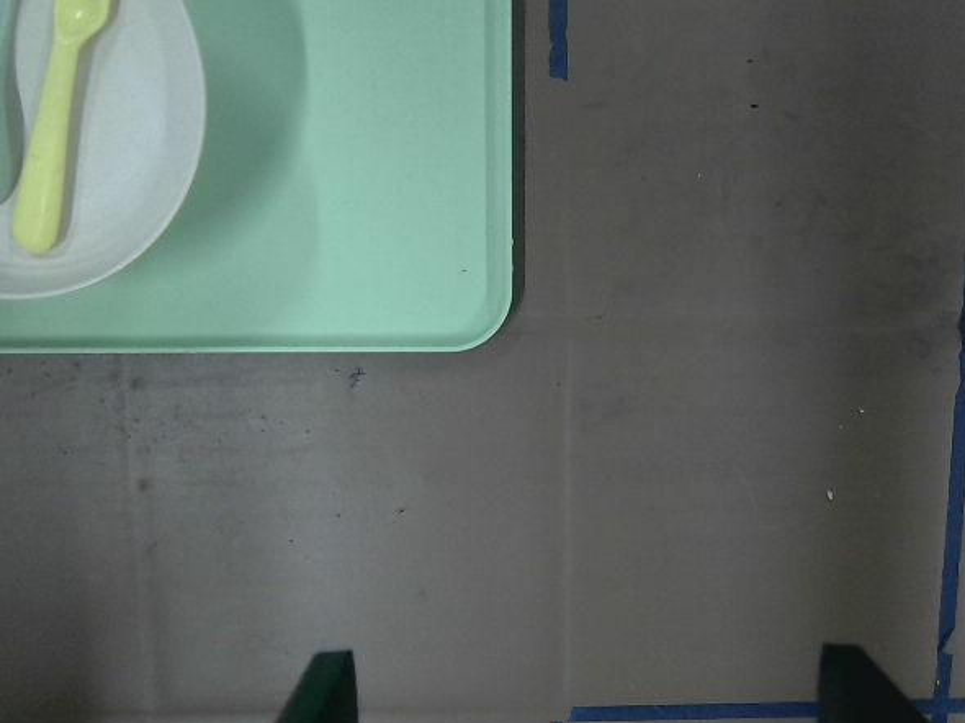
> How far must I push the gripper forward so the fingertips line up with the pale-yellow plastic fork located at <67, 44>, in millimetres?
258 mm
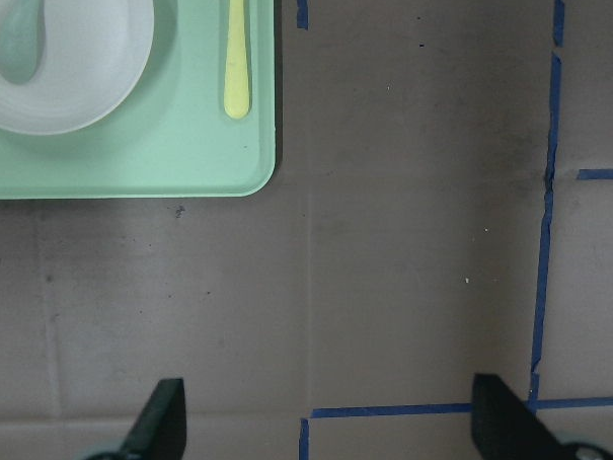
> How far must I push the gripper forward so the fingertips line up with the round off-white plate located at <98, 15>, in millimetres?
266 mm
